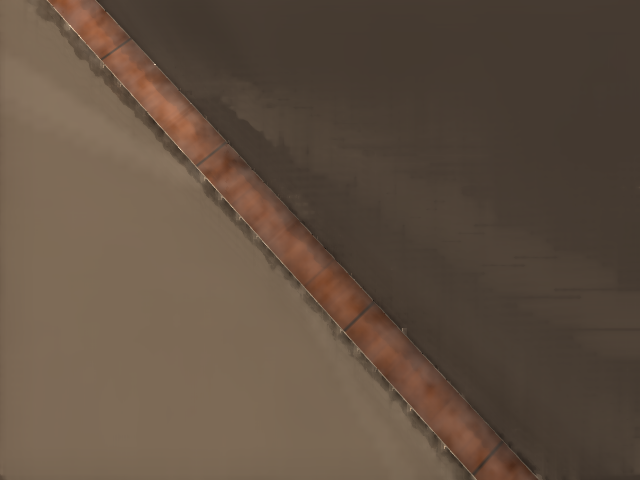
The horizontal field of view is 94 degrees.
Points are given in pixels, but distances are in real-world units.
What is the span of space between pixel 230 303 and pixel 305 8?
0.127 m

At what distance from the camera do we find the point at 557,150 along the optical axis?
82 mm

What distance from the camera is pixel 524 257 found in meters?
0.127

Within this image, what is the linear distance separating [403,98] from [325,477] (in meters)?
0.120

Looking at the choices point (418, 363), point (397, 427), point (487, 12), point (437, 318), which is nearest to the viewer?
point (487, 12)

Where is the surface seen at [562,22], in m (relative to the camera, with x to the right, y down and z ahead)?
(0.051, -0.045, 0.062)

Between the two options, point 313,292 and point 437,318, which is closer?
point 437,318

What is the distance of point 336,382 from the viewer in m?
0.096

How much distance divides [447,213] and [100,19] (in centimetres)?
97.6

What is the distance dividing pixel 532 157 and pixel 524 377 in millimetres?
216

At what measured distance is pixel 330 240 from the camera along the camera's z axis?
0.507m

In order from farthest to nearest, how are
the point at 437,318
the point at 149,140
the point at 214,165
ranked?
the point at 214,165, the point at 437,318, the point at 149,140

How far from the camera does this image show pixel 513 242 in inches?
4.93

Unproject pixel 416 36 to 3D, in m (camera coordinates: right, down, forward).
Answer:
(0.030, -0.063, 0.092)

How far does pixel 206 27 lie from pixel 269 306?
0.816 ft

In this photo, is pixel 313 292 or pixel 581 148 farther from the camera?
pixel 313 292

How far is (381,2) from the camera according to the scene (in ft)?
0.305

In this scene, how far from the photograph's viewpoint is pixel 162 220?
0.066m

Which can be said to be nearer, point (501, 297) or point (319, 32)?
point (319, 32)

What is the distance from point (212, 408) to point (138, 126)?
0.224 m

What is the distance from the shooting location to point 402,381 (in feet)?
1.940

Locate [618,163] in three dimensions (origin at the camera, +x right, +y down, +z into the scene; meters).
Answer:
(0.073, -0.019, 0.072)

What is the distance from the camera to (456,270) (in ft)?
0.624
